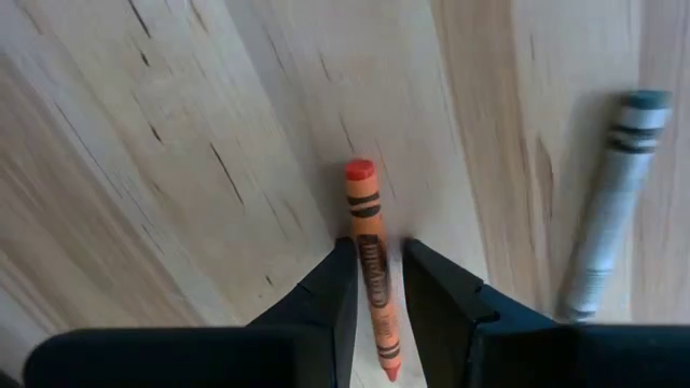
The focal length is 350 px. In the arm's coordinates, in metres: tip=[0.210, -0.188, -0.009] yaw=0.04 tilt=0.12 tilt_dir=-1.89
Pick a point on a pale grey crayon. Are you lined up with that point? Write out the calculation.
Pale grey crayon: pixel (606, 205)
Going straight down, the gripper lands at: (385, 253)
Offset right in the picture ≈ 0.063 m
Offset up in the picture ≈ 0.019 m
Picture right, in the arm's axes = (cos(yaw), sin(yaw)) = (cos(0.04), sin(0.04)) = (0.999, 0.040)
Picture up, in the arm's axes = (-sin(yaw), cos(yaw)) = (-0.040, 0.999)
Move = offset right × picture right + offset up × picture up = 0.063 × (0.999, 0.040) + 0.019 × (-0.040, 0.999) = (0.062, 0.022) m
New position = tip + move = (0.210, -0.188) + (0.062, 0.022) = (0.272, -0.166) m
Length of the move = √(0.062² + 0.022²) = 0.066 m
Lined up (within 0.02 m)? 0.066 ≥ 0.02, so no
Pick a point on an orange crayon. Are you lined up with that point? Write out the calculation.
Orange crayon: pixel (366, 205)
Going straight down, the gripper lands at: (385, 253)
Offset right in the picture ≈ -0.006 m
Offset up in the picture ≈ 0.020 m
Picture right, in the arm's axes = (cos(yaw), sin(yaw)) = (cos(0.04), sin(0.04)) = (0.999, 0.040)
Picture up, in the arm's axes = (-sin(yaw), cos(yaw)) = (-0.040, 0.999)
Move = offset right × picture right + offset up × picture up = -0.006 × (0.999, 0.040) + 0.020 × (-0.040, 0.999) = (-0.007, 0.020) m
New position = tip + move = (0.210, -0.188) + (-0.007, 0.020) = (0.203, -0.168) m
Length of the move = √((-0.007)² + 0.020²) = 0.021 m
Lined up (within 0.02 m)? 0.021 ≥ 0.02, so no
